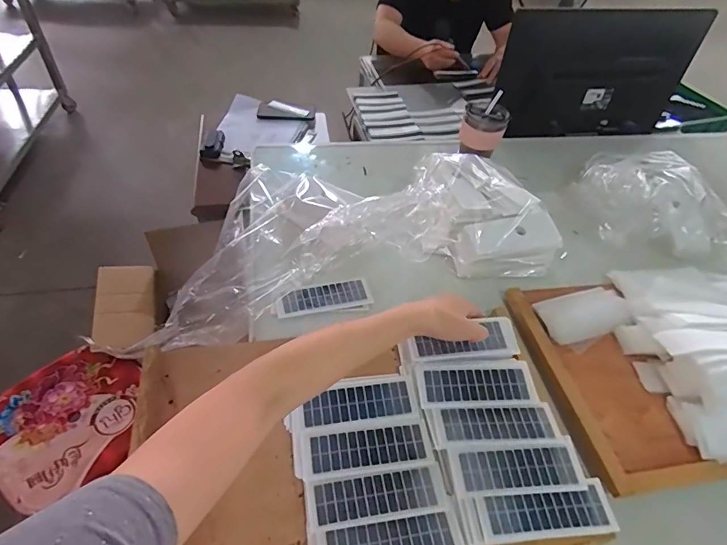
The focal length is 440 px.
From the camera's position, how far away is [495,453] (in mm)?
497

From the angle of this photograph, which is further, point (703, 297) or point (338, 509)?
point (703, 297)

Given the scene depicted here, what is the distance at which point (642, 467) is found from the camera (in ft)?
1.714

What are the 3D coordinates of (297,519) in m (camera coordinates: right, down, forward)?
(-0.070, 0.261, 0.464)

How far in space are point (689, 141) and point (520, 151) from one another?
49.4cm

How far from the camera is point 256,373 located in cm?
38.1

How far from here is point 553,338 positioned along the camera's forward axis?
0.644 metres

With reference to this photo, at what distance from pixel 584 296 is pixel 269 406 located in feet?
1.748

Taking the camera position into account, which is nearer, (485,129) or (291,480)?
(291,480)

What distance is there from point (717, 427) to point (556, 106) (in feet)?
2.496

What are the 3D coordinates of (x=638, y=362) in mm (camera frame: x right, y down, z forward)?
(384, 126, 632)

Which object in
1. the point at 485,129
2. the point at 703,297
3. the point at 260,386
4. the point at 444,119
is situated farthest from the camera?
the point at 444,119

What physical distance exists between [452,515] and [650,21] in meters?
1.079

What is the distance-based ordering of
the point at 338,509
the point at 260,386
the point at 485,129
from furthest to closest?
1. the point at 485,129
2. the point at 338,509
3. the point at 260,386

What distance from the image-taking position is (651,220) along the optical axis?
777 mm

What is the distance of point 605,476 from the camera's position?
512 millimetres

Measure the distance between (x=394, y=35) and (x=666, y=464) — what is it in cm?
154.6

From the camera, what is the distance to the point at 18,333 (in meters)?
1.441

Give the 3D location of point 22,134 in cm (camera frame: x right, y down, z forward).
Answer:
(-153.7, -62.1, 194.3)

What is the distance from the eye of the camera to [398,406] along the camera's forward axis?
0.524 metres

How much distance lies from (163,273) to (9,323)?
0.819 m

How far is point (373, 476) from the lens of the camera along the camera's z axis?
1.565ft

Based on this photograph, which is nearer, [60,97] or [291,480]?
[291,480]
